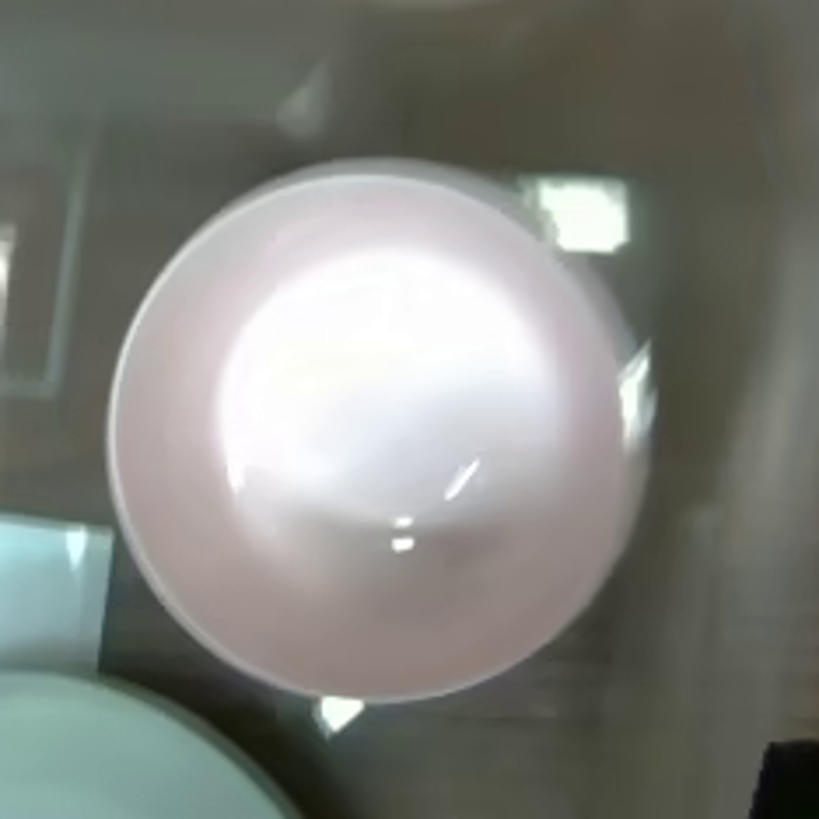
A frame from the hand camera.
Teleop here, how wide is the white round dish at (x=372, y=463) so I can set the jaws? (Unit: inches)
About 5 inches
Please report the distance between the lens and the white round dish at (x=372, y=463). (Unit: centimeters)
About 26 centimeters
